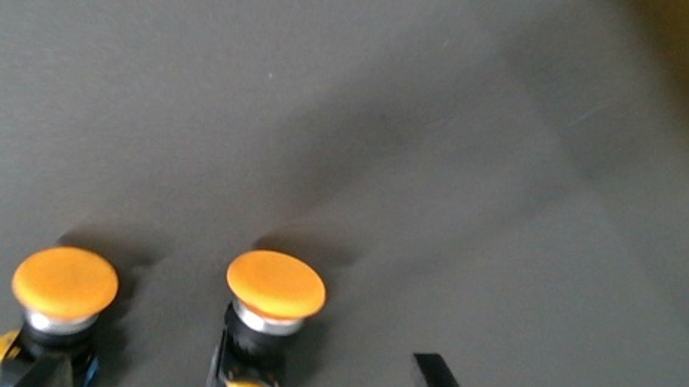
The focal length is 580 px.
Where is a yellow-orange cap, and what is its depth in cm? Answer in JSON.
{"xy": [63, 281], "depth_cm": 22.2}
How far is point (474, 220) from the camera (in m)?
0.235
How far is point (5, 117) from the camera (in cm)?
22.4
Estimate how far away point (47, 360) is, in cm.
14.3
